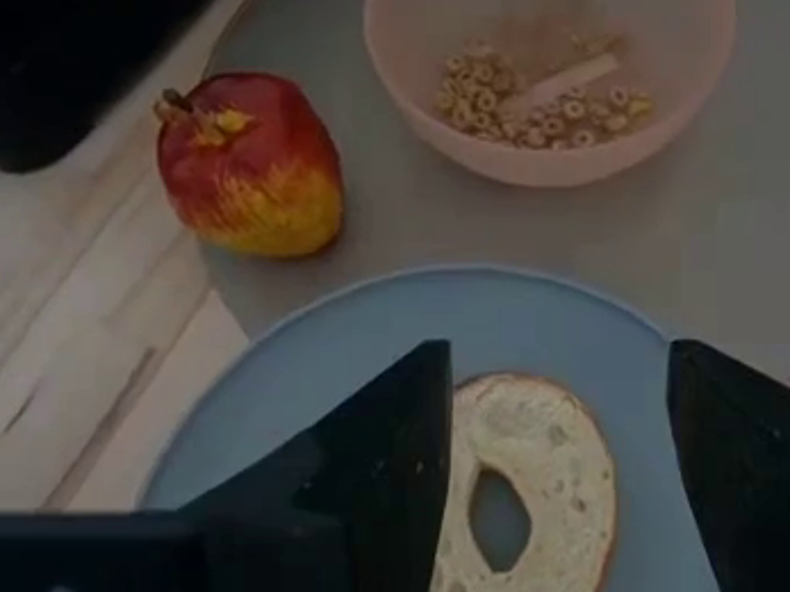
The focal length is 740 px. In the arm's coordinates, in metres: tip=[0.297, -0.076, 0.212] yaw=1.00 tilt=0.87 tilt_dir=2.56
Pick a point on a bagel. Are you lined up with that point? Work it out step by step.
Bagel: at (517, 506)
Where the gripper would land if it went straight down: (522, 559)
Gap right in the image ≈ -0.002 m
Gap up in the image ≈ 0.021 m
Image right, in the arm's axes = (cos(yaw), sin(yaw)) = (cos(1.00), sin(1.00)) = (0.540, 0.841)
Image up, in the arm's axes = (-sin(yaw), cos(yaw)) = (-0.841, 0.540)
Move = gap right × image right + gap up × image up = -0.002 × (0.540, 0.841) + 0.021 × (-0.841, 0.540) = (-0.019, 0.010) m
Goal = tip + move = (0.297, -0.076) + (-0.019, 0.010) = (0.278, -0.066) m
Length of the move = √((-0.019)² + 0.010²) = 0.021 m
Lined up (within 0.02 m)? 0.021 ≥ 0.02, so no
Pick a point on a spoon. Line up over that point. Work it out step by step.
Spoon: at (577, 74)
Where the gripper would land if it went straight down: (522, 559)
Gap right in the image ≈ 0.032 m
Gap up in the image ≈ 0.250 m
Image right, in the arm's axes = (cos(yaw), sin(yaw)) = (cos(1.00), sin(1.00)) = (0.540, 0.841)
Image up, in the arm's axes = (-sin(yaw), cos(yaw)) = (-0.841, 0.540)
Move = gap right × image right + gap up × image up = 0.032 × (0.540, 0.841) + 0.250 × (-0.841, 0.540) = (-0.193, 0.162) m
Goal = tip + move = (0.297, -0.076) + (-0.193, 0.162) = (0.104, 0.086) m
Length of the move = √((-0.193)² + 0.162²) = 0.252 m
Lined up before the move (within 0.02 m)? 0.252 ≥ 0.02, so no
